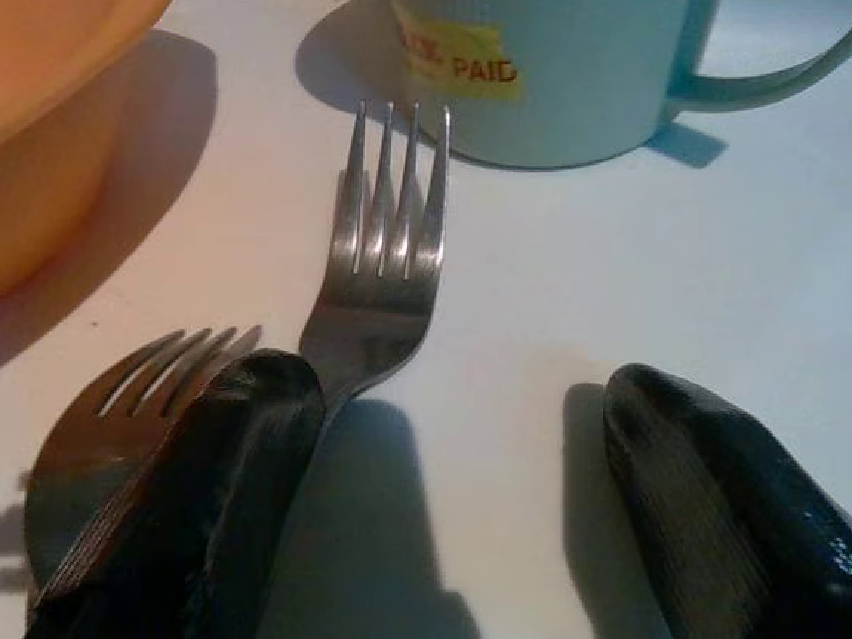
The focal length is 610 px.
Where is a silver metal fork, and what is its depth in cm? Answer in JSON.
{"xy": [366, 325], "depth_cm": 12.1}
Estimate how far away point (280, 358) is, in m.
0.097
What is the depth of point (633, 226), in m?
0.132
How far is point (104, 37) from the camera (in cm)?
10.4
